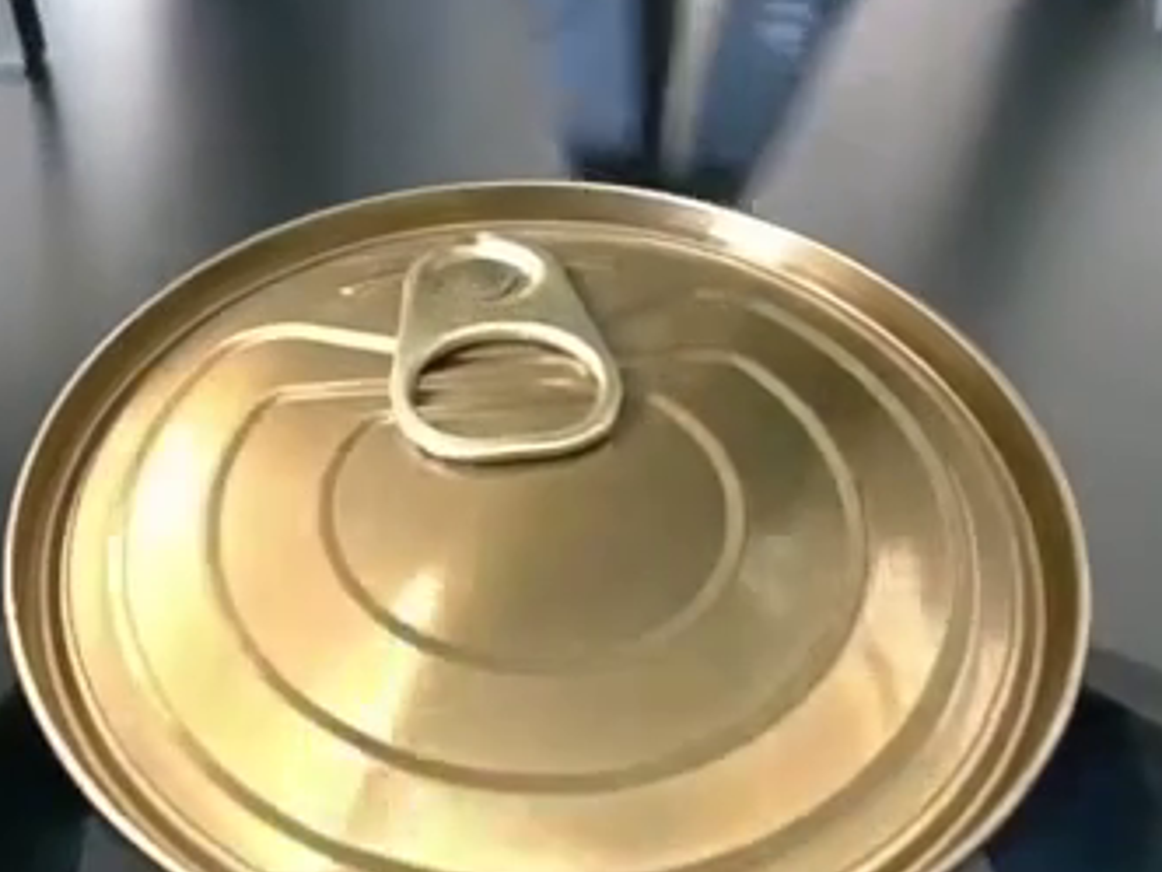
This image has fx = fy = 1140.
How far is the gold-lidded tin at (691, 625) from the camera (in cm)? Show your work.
Actual size ~ 8.1 cm
Endpoints: (8, 625), (1086, 625)
Size in the image = 1086 - 8 = 1078 px
Depth = focal length * actual size / size in the image = 1140 * 8.1 / 1078 = 8.6 cm
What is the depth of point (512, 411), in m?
0.099
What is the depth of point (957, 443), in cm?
9.6
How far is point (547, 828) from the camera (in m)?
0.078
